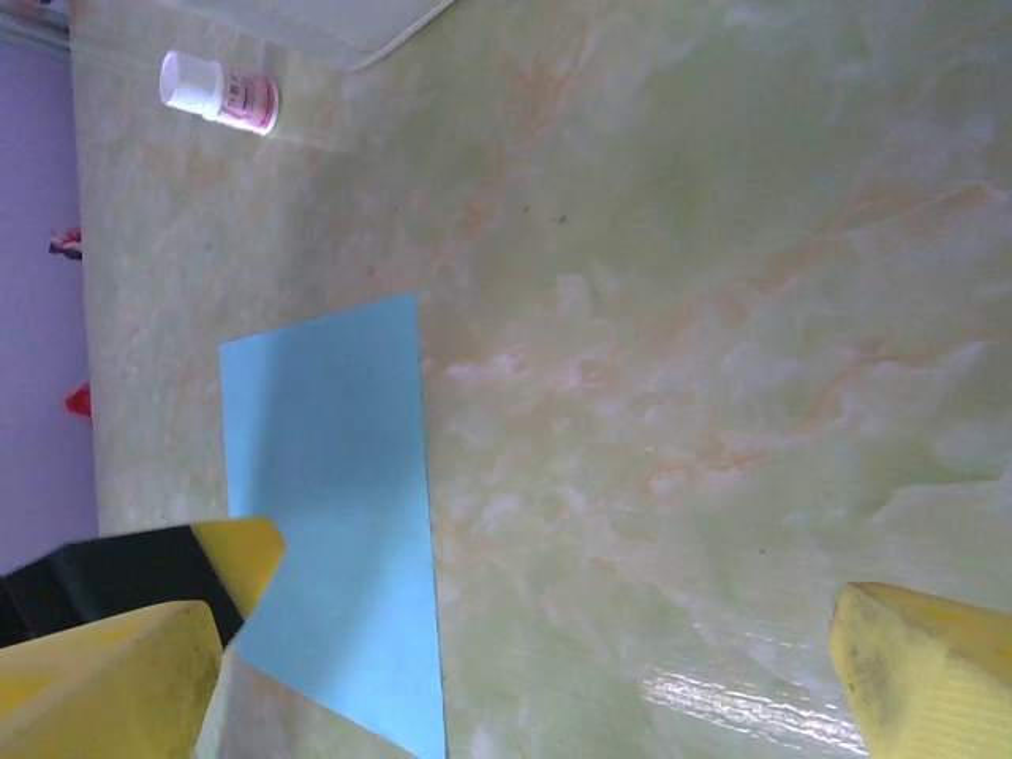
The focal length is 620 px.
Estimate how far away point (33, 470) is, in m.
0.62
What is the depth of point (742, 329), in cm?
16.3
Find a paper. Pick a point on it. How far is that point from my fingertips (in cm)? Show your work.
Where the fingertips would meet: at (521, 621), depth ≈ 9.3 cm
Paper: at (321, 396), depth ≈ 30.6 cm
Forward = object depth − fingertip depth = 30.6 − 9.3 = 21.3 cm
Right of the fingertips ≈ -9.6 cm
Down from the fingertips ≈ -2.9 cm
Distance = √(forward² + right² + down²) = √(21.3² + (-9.6)² + (-2.9)²) = 23.5 cm
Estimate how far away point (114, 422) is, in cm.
54.6
